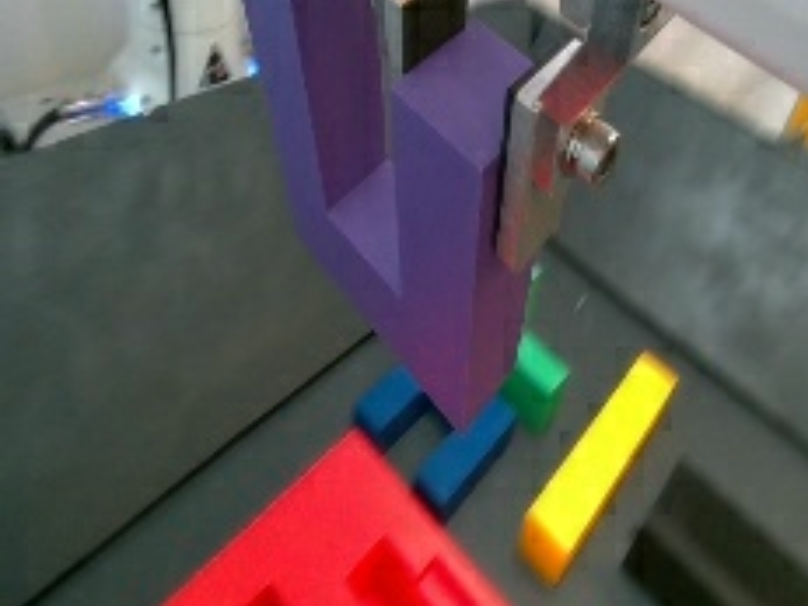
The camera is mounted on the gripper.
the long yellow bar at (564, 513) length: 21 cm
